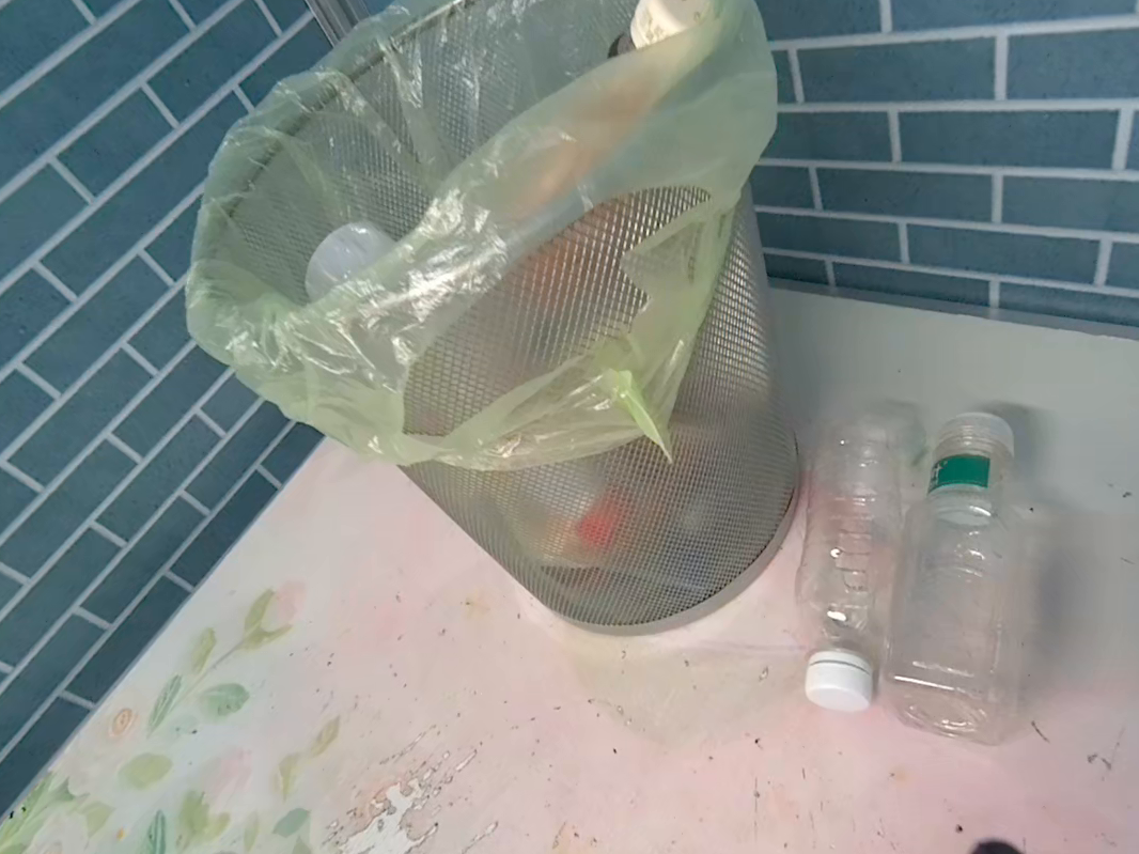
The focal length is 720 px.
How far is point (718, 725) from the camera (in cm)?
41.4
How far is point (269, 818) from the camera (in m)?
0.494
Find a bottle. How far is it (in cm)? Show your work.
Pixel: (954, 677)
Edge pixels: (953, 418), (953, 735)
Size in pixels = 735 - 418 = 317 px
True size ~ 16.3 cm
Depth = focal length * true size / size in pixels = 720 * 16.3 / 317 = 37.0 cm
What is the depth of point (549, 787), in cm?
43.1
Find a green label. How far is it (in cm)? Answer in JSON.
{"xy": [961, 472], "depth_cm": 39.3}
